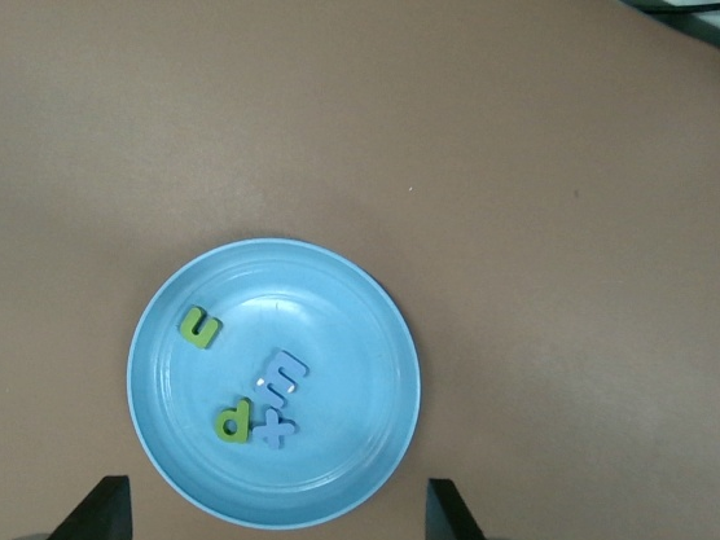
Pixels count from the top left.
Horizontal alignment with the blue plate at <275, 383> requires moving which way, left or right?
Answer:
left
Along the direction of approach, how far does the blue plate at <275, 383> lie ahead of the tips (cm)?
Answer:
18.9
